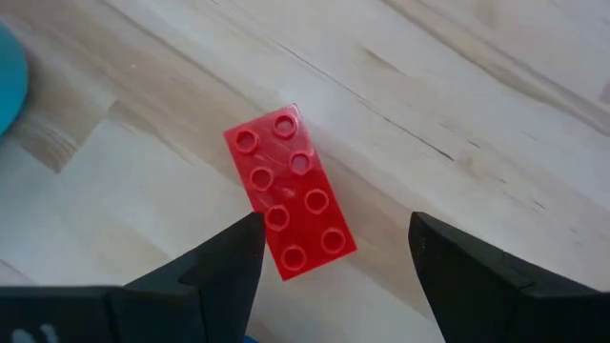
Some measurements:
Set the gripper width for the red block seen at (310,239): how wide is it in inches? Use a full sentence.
The red block seen at (310,239) is approximately 1.2 in in width.
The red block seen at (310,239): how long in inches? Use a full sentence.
Measured along its longest side, the red block seen at (310,239) is about 2.4 in.
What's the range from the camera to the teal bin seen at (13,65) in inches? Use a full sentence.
The teal bin seen at (13,65) lies at roughly 5.1 in from the camera.
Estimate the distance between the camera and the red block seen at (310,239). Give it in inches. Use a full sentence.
In this image, the depth of the red block seen at (310,239) is roughly 4.6 in.
